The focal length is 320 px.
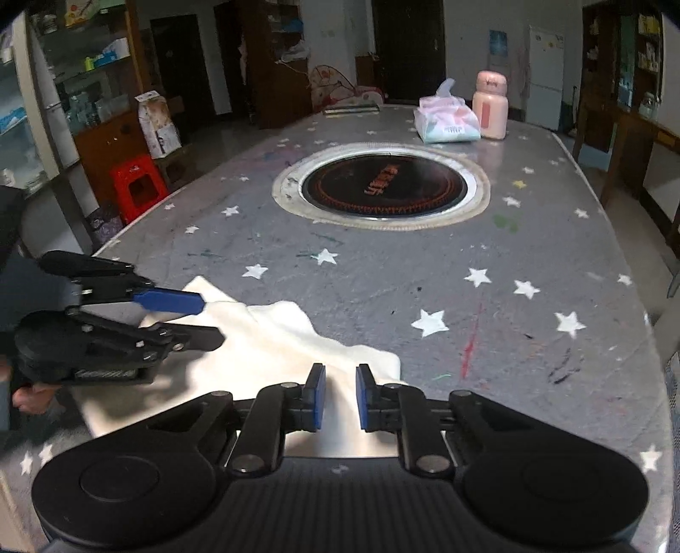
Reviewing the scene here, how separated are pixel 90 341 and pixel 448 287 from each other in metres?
0.26

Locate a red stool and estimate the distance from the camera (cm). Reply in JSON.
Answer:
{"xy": [138, 187], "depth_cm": 163.3}

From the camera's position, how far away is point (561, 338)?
20.6 cm

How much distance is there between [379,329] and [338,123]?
66.9 centimetres

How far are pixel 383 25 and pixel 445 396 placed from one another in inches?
199.72

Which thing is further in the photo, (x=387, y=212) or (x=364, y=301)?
(x=387, y=212)

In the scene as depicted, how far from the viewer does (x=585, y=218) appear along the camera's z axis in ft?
1.09

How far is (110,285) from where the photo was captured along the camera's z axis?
0.19 meters

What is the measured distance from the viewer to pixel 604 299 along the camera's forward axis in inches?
8.94

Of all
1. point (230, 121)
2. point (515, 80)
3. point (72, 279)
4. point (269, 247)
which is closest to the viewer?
point (72, 279)

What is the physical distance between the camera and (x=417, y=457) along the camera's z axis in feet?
0.19

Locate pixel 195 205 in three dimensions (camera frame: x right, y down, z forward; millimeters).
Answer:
(-221, -137, 439)

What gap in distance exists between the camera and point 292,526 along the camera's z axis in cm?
3.9

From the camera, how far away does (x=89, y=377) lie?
0.13 meters

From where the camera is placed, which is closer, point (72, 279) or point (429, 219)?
point (72, 279)

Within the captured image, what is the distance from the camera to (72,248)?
4.709ft

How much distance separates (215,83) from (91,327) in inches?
202.63

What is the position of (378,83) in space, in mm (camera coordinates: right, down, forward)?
(556, -2950, 3690)
